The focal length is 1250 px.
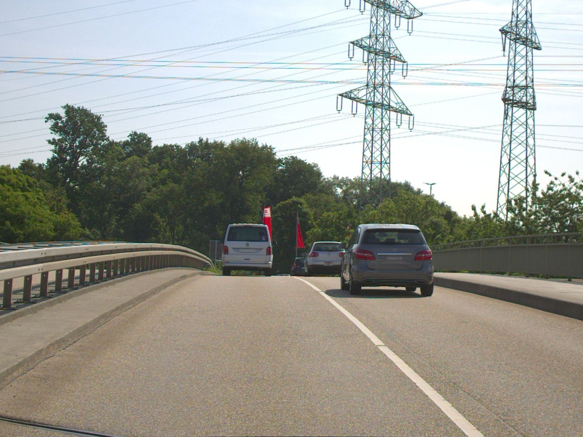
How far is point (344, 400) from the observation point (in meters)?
9.83

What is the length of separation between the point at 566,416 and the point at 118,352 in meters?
5.23

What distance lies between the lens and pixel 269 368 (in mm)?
11845

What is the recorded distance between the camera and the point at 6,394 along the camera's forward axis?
31.5 ft

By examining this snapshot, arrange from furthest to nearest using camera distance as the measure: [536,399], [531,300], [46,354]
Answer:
[531,300] → [46,354] → [536,399]

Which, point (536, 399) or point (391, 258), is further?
point (391, 258)

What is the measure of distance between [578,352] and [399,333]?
9.13 feet

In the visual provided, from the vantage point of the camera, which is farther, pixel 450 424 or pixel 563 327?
pixel 563 327

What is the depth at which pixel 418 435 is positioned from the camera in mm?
8409

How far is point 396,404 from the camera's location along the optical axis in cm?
983

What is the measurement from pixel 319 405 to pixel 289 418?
0.77 metres

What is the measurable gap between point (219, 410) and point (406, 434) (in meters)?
1.51

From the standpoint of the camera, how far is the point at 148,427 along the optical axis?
8331 mm

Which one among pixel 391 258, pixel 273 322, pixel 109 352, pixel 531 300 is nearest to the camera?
pixel 109 352

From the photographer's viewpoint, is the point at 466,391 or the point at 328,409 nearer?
the point at 328,409

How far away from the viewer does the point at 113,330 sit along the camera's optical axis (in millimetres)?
15409

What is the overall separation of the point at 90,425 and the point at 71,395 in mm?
1339

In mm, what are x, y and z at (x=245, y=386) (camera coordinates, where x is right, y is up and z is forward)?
(-392, -1410, 10526)

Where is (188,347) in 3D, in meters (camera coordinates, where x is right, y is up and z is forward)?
(-1.13, -1.40, 13.66)

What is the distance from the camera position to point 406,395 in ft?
33.7

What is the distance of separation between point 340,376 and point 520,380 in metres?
1.66

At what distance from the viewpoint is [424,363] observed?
12555 millimetres

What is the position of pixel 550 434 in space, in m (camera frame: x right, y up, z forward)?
(1.76, -1.46, 8.48)
